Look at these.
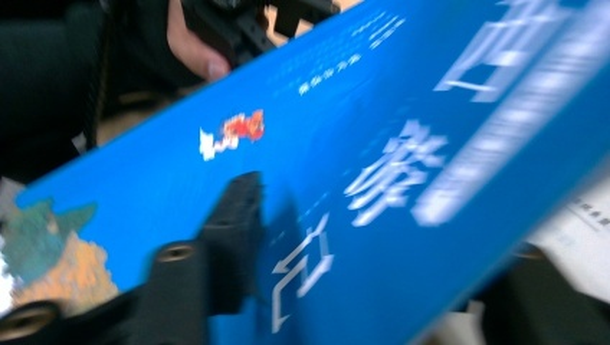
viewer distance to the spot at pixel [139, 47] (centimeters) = 25.2
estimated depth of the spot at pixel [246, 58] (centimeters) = 20.4
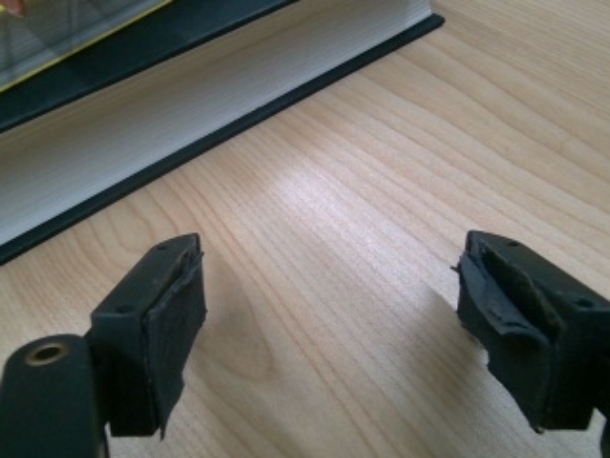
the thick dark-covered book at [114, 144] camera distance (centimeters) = 11.9
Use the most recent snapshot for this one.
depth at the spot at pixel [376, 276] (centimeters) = 11.4
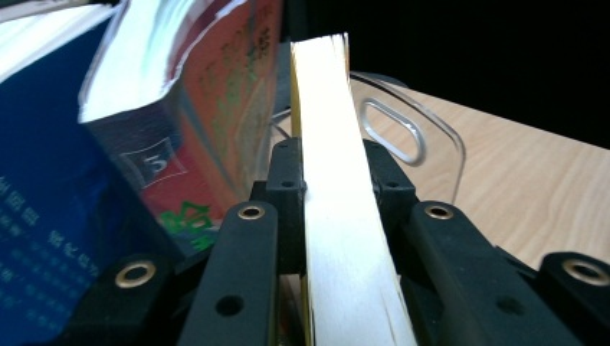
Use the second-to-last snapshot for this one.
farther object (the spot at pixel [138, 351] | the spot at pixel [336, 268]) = spot at pixel [336, 268]
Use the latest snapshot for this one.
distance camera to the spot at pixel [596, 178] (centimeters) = 33.6
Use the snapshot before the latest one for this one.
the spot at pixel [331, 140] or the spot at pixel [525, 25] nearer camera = spot at pixel [331, 140]
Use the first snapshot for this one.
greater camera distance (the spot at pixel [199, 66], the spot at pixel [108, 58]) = spot at pixel [108, 58]
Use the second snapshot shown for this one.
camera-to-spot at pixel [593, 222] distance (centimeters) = 12.2
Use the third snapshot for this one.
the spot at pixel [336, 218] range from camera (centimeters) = 8.0
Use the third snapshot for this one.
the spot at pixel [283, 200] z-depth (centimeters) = 8.2
